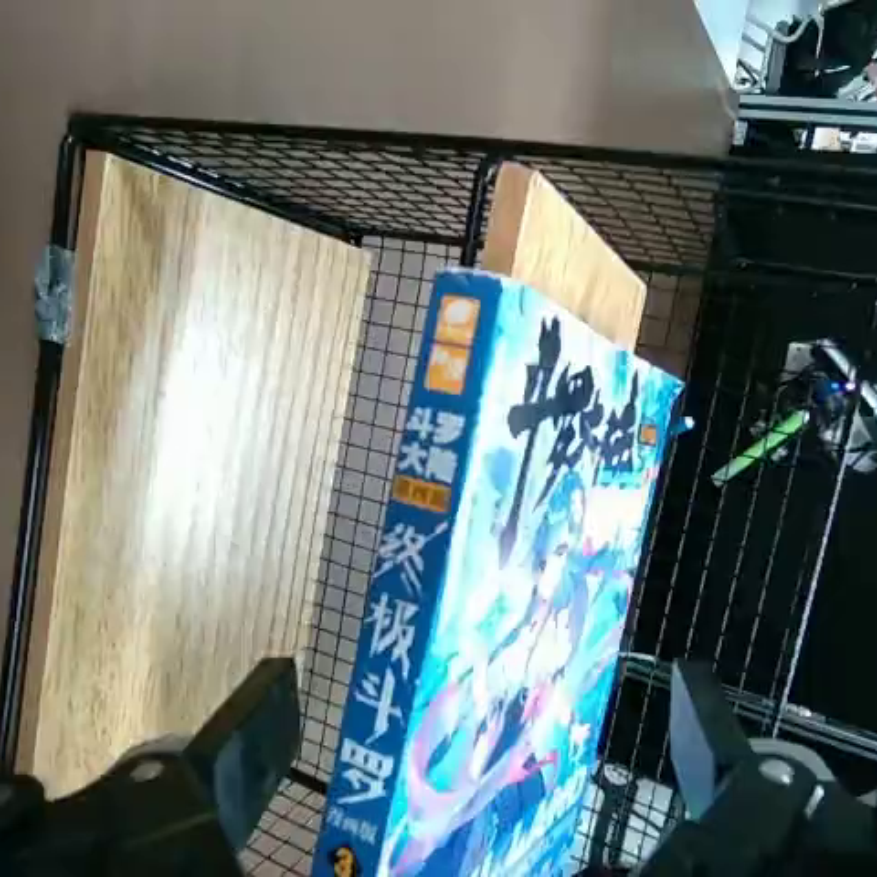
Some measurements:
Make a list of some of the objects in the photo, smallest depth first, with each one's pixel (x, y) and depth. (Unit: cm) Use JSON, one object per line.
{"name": "blue book", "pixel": [532, 444], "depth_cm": 16.8}
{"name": "wooden board", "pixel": [536, 238], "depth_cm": 17.8}
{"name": "wooden board", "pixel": [209, 360], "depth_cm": 27.2}

